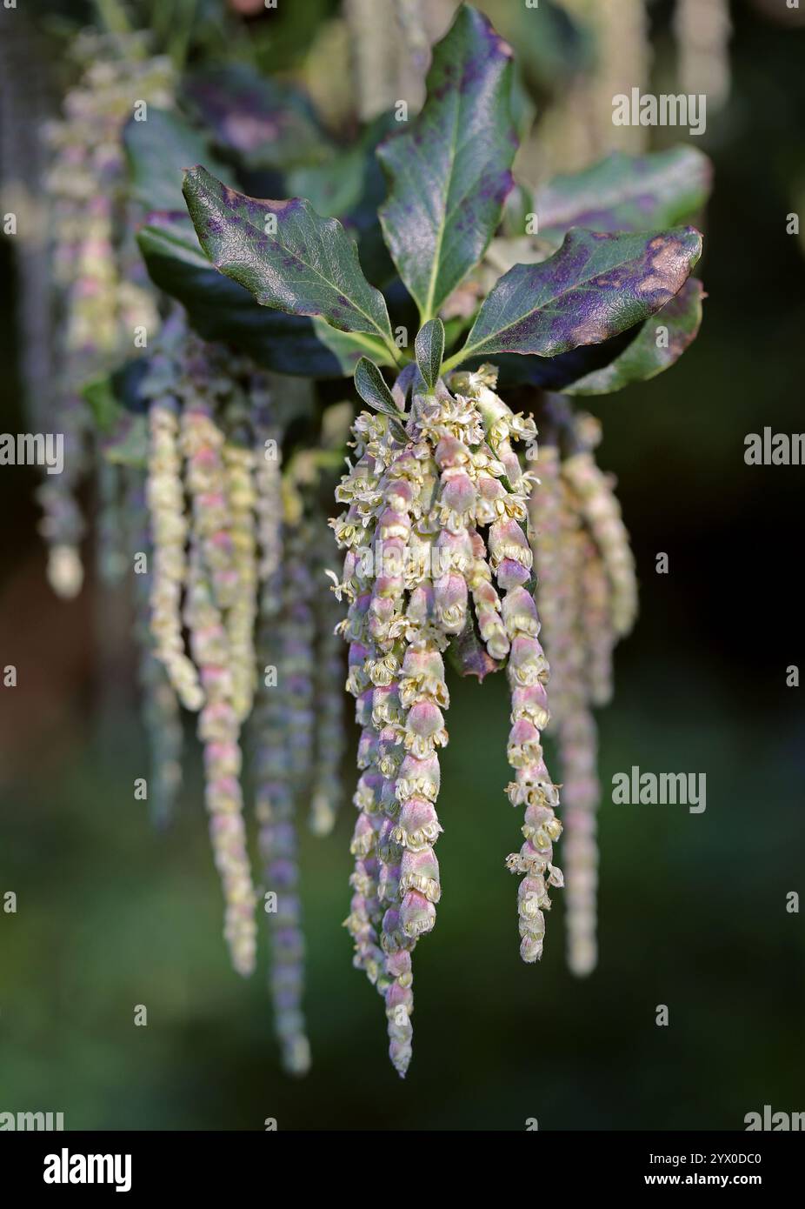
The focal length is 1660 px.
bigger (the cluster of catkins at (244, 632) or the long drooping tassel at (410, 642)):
The cluster of catkins
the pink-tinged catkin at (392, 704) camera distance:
366 mm
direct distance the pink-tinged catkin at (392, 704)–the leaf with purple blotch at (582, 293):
107 mm
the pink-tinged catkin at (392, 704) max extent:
144 mm
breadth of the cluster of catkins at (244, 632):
51 mm
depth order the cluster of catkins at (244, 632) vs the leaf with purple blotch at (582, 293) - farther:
The cluster of catkins
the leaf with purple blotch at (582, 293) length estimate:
66 mm
